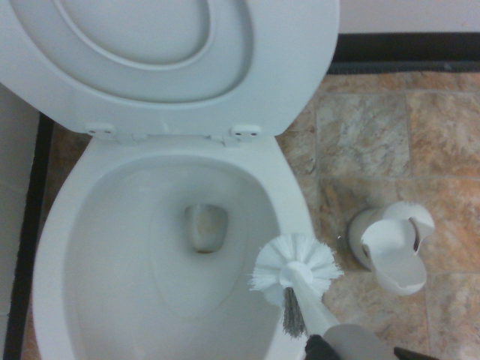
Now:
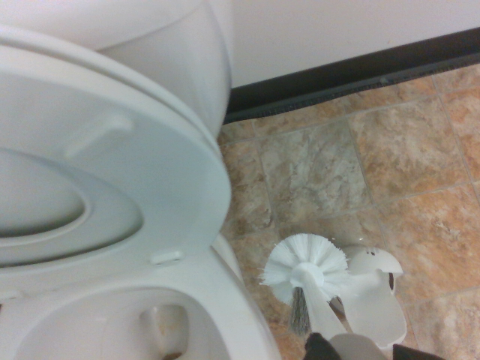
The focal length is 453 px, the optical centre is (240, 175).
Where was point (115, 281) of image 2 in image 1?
[188, 151]
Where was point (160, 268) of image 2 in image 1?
[231, 147]
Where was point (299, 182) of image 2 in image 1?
[347, 142]
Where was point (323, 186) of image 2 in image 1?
[369, 150]
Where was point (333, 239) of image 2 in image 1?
[367, 200]
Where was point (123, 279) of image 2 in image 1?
[195, 150]
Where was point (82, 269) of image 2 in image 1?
[172, 120]
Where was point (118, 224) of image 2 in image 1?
[225, 71]
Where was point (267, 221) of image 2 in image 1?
[309, 169]
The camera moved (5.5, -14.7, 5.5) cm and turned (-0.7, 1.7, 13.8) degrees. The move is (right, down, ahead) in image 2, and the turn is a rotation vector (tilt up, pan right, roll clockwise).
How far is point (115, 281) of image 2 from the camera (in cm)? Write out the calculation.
In image 1: (188, 151)
Lens distortion: small
With the camera's turn undone = (188, 151) rotated by (0.7, -1.7, -13.8) degrees = (170, 160)
Shift in y = 160 - 281 = -121 px
Pixels from centre = 160 - 175 = -15 px
Depth = (focal length * move down - pixels from centre * move ahead) / shift = (453 * (-14.7) - (-15) * 5.5) / (-121) = (-6659.1 - (-82.5)) / (-121) = -6576.6 / (-121) = 54.4 cm
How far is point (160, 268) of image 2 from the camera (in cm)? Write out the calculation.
In image 1: (231, 147)
Lens distortion: small
With the camera's turn undone = (231, 147) rotated by (0.7, -1.7, -13.8) degrees = (211, 146)
Shift in y = 146 - 268 = -122 px
Pixels from centre = 146 - 175 = -29 px
Depth = (focal length * move down - pixels from centre * move ahead) / shift = (453 * (-14.7) - (-29) * 5.5) / (-122) = (-6659.1 - (-159.5)) / (-122) = -6499.6 / (-122) = 53.3 cm
